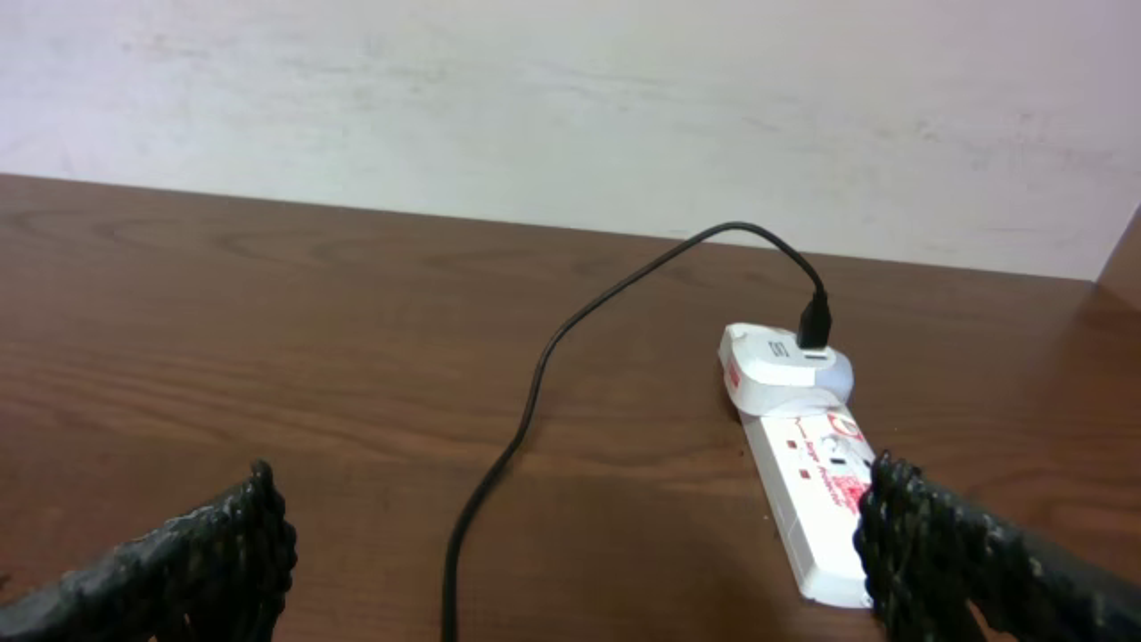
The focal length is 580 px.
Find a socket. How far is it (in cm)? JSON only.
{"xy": [812, 471], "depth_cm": 30.5}
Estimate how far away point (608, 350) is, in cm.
42.7
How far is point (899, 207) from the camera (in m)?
0.594
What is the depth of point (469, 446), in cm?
33.4
